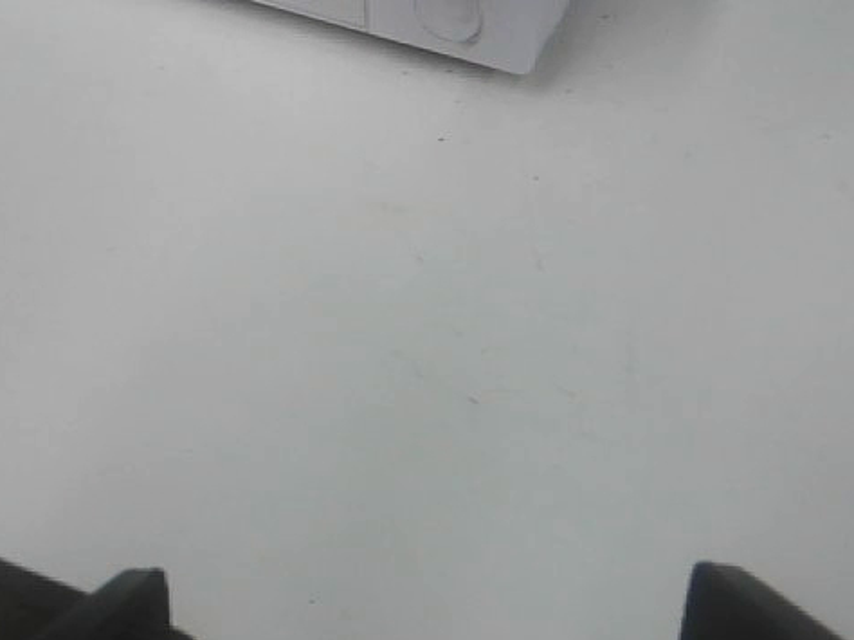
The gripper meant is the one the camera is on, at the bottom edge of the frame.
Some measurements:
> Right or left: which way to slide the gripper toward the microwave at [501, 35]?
Right
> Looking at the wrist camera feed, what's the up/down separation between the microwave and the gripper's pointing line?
8.0 centimeters up
